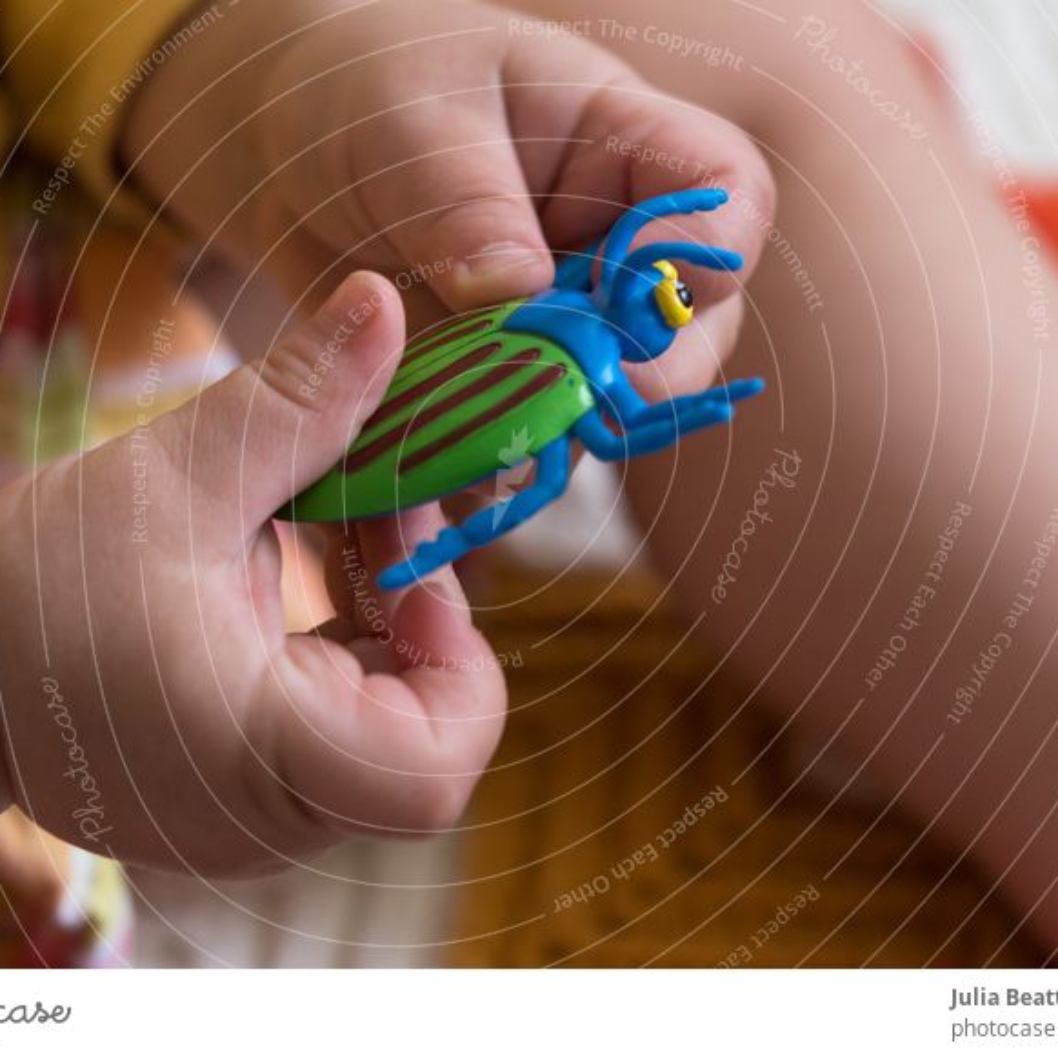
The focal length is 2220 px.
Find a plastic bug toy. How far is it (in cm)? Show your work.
Position in the image: (529, 393)
Edge pixels: (293, 520), (729, 251)
Size in pixels = sqrt((729 - 293)^2 + (520 - 251)^2) = 512 px
True size ≈ 5.3 cm
Distance from the camera = focal length * true size / size in pixels = 2220 * 5.3 / 512 = 23.0 cm
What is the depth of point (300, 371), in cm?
23.0
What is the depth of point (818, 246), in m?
0.318
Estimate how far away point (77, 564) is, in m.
0.238
